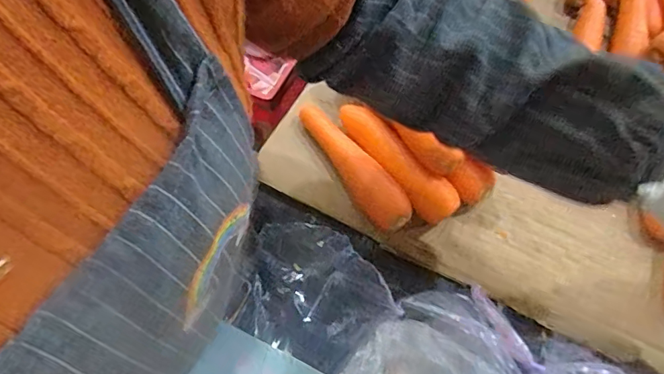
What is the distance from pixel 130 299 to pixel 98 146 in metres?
0.062

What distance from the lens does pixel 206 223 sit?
8.40 inches

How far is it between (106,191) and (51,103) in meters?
0.036

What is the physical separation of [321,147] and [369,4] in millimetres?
224

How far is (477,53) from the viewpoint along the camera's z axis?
11.30 inches

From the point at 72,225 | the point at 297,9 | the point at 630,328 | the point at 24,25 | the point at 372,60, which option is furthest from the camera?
the point at 630,328

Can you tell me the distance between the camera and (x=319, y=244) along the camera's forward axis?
0.450 metres

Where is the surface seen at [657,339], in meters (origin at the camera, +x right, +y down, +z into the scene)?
(0.288, 0.134, 0.419)

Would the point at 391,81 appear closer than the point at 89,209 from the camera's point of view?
No

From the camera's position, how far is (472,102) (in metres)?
0.293

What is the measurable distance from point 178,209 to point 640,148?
0.257 meters

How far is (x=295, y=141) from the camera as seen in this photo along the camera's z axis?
0.499 m

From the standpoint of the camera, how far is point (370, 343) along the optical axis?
37.4cm

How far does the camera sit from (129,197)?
19.0 centimetres

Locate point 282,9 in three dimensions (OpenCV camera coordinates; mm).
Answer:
(-28, -100, 272)

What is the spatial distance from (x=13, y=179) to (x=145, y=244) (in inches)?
1.96

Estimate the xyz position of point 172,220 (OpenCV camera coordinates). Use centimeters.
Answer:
(-6.4, 1.3, 19.9)

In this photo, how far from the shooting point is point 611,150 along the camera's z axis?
11.04 inches

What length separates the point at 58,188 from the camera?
0.174m

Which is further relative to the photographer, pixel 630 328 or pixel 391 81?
pixel 630 328

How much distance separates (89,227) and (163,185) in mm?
29

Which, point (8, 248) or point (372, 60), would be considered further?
point (372, 60)

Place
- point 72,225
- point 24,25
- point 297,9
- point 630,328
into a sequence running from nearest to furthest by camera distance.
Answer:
point 24,25 → point 72,225 → point 297,9 → point 630,328
